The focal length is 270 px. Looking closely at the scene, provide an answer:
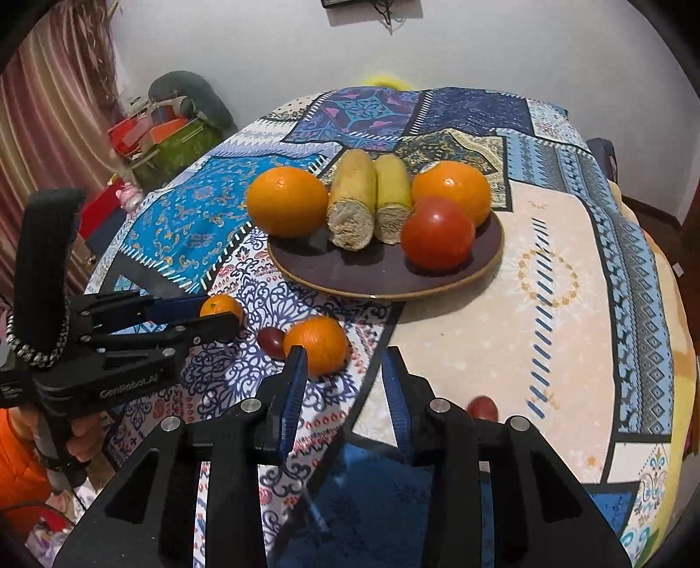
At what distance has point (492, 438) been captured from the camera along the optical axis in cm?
6.2

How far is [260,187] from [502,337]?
0.629ft

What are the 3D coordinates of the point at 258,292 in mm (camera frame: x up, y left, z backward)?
(-3, 66, -207)

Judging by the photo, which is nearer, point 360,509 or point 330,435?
point 360,509

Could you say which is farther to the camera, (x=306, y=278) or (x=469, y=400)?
(x=306, y=278)

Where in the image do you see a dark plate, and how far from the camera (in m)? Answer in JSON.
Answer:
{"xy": [385, 271], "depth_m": 0.184}

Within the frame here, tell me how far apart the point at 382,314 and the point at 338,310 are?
0.103 feet

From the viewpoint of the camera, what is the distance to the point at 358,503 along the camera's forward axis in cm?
10.3

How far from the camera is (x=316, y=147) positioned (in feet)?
1.223

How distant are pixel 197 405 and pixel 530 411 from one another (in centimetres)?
21.0

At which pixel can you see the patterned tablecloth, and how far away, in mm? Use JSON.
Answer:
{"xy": [547, 271], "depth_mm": 162}

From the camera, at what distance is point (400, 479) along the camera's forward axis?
108 mm

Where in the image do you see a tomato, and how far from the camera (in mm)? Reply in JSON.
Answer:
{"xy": [438, 232], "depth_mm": 149}

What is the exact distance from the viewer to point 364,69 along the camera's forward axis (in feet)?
3.015

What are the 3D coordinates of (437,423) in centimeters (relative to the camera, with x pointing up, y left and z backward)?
(-4.0, -2.9, -7.1)

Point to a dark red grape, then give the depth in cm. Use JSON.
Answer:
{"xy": [271, 341], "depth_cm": 16.8}

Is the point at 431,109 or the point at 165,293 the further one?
the point at 431,109

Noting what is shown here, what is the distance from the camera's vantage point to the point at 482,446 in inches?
2.40

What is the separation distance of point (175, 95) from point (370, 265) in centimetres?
161.4

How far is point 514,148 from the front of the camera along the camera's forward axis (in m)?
0.277

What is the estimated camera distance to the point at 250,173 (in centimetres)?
35.9
